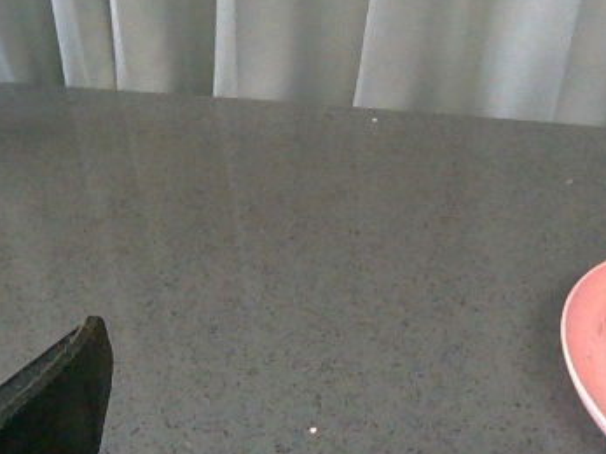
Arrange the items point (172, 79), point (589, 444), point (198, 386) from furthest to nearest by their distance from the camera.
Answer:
point (172, 79) → point (198, 386) → point (589, 444)

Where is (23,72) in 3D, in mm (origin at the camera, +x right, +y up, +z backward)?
(-321, 178, -801)

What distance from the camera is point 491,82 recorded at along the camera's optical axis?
70.9cm

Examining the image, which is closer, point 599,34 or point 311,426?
point 311,426

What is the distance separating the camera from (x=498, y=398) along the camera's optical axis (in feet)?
1.322

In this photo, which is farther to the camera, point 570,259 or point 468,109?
point 468,109

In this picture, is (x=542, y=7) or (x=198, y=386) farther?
(x=542, y=7)

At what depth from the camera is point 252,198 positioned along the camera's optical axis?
0.595 metres

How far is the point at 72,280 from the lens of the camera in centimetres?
50.4

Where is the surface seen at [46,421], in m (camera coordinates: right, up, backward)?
(-0.030, -0.023, -0.083)

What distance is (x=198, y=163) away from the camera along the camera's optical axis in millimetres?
648

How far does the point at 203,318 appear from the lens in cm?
46.6

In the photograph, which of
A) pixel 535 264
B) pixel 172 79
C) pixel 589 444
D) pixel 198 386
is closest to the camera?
pixel 589 444

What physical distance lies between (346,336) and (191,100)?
1.361 feet

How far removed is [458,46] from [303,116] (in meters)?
0.175

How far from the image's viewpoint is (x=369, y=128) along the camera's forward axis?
70.9 centimetres

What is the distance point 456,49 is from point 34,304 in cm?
46.8

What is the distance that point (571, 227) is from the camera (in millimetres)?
548

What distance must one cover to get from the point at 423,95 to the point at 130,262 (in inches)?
14.62

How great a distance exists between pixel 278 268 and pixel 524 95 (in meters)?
0.347

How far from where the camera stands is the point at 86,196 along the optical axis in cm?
60.2

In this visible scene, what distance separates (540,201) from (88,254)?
1.207 feet

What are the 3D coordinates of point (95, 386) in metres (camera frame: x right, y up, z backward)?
(-0.028, -0.022, -0.096)
